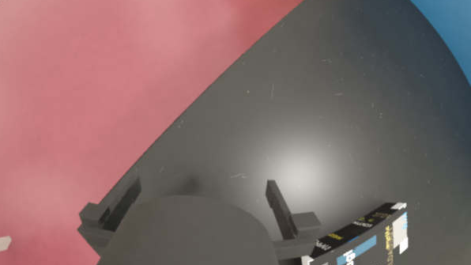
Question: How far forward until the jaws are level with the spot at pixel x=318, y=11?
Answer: 23.5 centimeters ahead.

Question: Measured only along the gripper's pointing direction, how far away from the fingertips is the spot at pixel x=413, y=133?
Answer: Around 12.5 centimeters to go.

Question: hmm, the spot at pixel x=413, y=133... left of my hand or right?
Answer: My answer: right.

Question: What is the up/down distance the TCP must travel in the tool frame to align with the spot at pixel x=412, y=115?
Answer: It's 3.0 centimeters up.

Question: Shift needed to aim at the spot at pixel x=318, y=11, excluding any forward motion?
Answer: Just 21.3 centimeters to the right and 22.1 centimeters up.

